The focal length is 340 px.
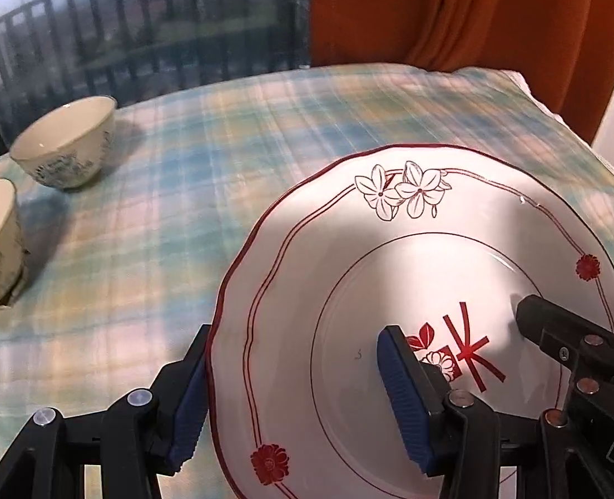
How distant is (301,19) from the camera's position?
0.542m

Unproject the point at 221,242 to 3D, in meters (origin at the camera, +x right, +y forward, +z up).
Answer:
(-0.064, 0.250, 0.005)

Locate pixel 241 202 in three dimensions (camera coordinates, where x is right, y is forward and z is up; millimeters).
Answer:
(-54, 280, 39)

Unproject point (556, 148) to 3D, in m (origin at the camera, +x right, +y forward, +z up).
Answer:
(0.353, 0.371, 0.139)

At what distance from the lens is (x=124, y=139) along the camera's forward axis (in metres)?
0.355

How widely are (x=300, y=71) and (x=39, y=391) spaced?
47.8 cm

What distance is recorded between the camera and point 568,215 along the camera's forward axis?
0.123 meters

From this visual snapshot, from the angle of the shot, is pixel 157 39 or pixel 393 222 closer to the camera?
pixel 393 222

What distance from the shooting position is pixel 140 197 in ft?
0.934

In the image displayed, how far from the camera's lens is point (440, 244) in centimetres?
14.0

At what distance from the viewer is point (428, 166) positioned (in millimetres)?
137

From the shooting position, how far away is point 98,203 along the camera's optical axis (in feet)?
0.919

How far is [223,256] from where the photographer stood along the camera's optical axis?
0.790 ft

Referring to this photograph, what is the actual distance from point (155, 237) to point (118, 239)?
35mm

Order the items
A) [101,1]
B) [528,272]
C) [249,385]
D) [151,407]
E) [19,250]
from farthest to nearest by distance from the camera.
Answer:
[101,1] → [19,250] → [528,272] → [249,385] → [151,407]

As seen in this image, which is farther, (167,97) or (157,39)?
(157,39)

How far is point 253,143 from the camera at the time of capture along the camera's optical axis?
13.37 inches

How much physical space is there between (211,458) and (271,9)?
0.657 m

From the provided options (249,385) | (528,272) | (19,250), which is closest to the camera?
(249,385)

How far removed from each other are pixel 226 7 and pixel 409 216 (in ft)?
1.887

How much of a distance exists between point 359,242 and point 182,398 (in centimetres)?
8.6

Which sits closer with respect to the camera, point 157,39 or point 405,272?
point 405,272

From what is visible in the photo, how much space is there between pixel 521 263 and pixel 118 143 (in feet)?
1.355
